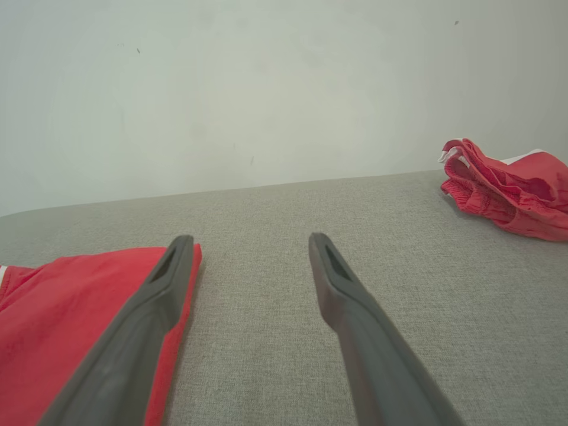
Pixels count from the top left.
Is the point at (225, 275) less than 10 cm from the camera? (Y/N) N.
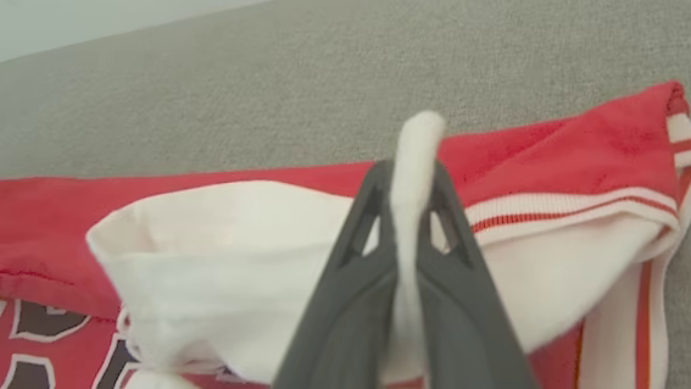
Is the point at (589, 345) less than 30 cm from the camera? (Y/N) Y.
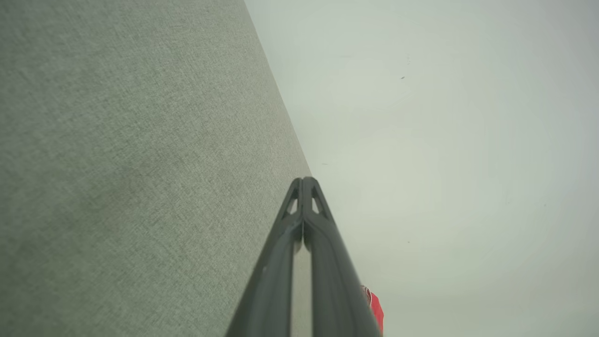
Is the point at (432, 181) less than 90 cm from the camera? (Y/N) Y.
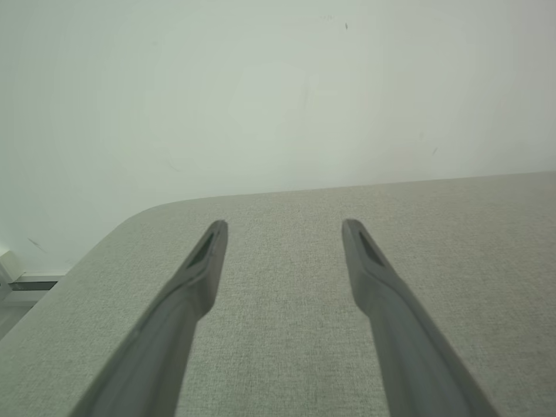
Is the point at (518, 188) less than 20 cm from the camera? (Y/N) N.
